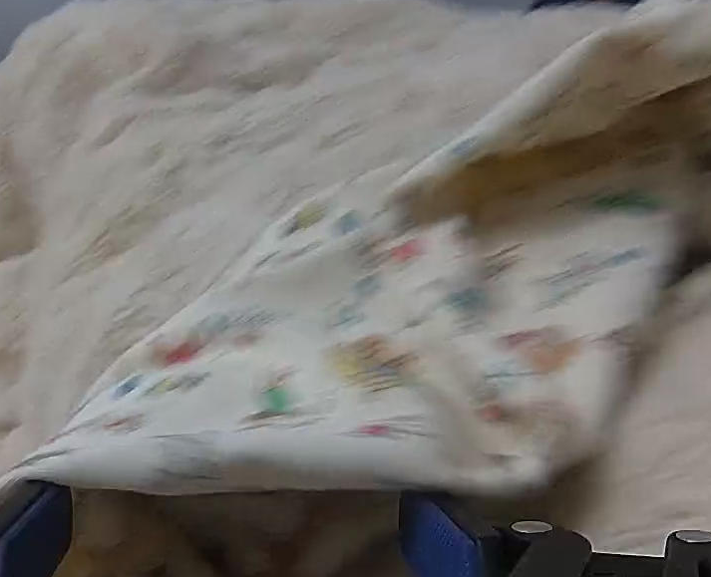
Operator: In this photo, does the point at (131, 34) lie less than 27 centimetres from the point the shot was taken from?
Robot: No.
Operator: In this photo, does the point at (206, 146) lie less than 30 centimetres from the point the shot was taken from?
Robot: No.
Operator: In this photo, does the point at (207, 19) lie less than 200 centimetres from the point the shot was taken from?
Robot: Yes.
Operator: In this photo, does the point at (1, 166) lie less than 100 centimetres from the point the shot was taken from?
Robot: Yes.
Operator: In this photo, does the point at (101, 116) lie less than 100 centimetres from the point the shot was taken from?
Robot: Yes.
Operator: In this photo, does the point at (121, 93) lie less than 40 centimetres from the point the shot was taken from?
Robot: No.
